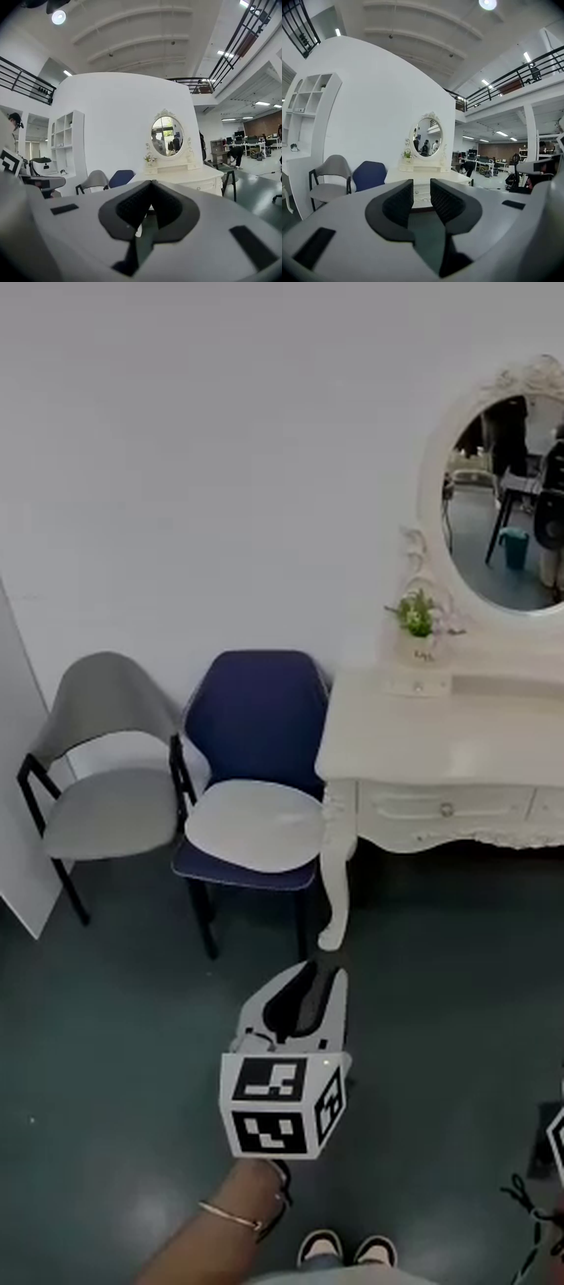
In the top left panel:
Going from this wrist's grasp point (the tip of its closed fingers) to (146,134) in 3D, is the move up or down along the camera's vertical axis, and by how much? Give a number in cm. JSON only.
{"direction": "up", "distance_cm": 14.3}

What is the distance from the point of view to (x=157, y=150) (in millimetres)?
1130

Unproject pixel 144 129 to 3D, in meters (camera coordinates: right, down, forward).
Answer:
(0.043, -0.164, 1.193)

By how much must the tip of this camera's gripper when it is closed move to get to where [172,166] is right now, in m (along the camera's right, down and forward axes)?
(0.401, 0.285, 0.896)

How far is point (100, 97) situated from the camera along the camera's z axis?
4.659ft

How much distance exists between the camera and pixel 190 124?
3.428ft

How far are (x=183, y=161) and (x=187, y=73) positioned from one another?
5272 mm

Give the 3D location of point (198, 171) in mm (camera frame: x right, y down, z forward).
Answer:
(650, 351, 785)

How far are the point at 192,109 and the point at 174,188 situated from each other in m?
1.32

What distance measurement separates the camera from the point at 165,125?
1.14 meters

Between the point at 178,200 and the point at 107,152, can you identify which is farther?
the point at 107,152

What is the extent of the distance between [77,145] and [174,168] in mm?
1604

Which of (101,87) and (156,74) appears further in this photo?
(156,74)

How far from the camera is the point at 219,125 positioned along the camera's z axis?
3276 mm

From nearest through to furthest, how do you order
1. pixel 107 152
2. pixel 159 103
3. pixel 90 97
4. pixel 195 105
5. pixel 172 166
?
pixel 172 166 → pixel 159 103 → pixel 107 152 → pixel 90 97 → pixel 195 105

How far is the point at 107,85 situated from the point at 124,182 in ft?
5.70

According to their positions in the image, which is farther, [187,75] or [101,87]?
[187,75]

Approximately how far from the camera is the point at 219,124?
3268mm

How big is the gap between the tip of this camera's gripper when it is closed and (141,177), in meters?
0.93

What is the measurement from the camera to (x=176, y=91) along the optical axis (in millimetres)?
1118

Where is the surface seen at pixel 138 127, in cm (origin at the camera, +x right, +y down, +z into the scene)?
(-3.8, -19.0, 121.2)

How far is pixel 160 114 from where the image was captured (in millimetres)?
1102

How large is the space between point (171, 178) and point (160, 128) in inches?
26.76

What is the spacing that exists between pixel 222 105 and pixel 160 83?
10.688ft

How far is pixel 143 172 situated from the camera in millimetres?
1140

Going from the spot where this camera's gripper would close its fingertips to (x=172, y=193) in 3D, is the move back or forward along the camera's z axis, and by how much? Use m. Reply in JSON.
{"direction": "back", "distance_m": 0.038}

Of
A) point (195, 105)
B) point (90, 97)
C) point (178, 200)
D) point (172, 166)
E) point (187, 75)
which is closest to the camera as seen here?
point (178, 200)
